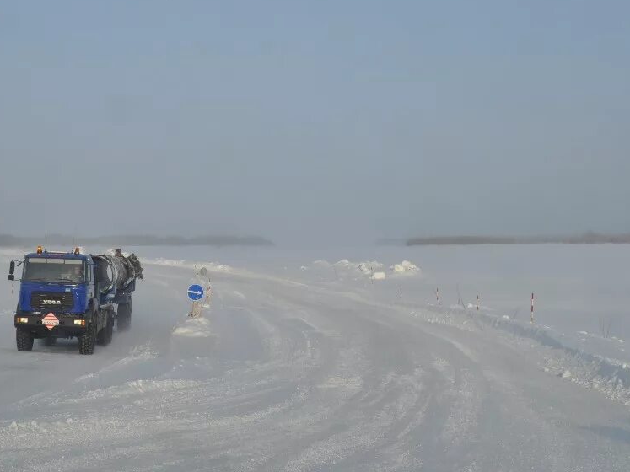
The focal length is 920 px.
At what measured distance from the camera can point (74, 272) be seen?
2304 centimetres

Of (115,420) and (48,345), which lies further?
(48,345)

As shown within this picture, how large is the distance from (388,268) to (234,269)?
1147cm

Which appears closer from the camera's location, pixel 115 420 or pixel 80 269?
pixel 115 420

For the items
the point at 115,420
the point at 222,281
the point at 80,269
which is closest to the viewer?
the point at 115,420

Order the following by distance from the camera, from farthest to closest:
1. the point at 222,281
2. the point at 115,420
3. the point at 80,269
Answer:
the point at 222,281, the point at 80,269, the point at 115,420

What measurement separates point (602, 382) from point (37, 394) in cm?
1042

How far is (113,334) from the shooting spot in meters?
27.0

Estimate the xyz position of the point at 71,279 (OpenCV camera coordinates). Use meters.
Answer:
(-6.09, 1.09, 22.78)

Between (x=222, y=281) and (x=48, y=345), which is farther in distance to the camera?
(x=222, y=281)

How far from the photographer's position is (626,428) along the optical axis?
13.4 meters

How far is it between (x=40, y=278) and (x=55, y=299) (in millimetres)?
896

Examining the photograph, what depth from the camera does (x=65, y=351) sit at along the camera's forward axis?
2289 centimetres

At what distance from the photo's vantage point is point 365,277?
5949 cm

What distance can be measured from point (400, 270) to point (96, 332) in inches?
1727

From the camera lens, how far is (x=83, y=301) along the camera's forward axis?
22.3 m

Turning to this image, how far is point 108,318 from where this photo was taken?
24.6 m

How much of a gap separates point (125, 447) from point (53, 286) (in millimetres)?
12352

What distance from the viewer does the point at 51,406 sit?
13.9 metres

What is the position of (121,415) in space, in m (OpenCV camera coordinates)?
(-2.78, 2.58, 13.17)

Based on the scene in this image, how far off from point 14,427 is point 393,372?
29.0 ft

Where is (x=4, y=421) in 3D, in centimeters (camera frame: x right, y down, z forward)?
(-418, 251, 1230)

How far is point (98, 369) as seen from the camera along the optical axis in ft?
62.2
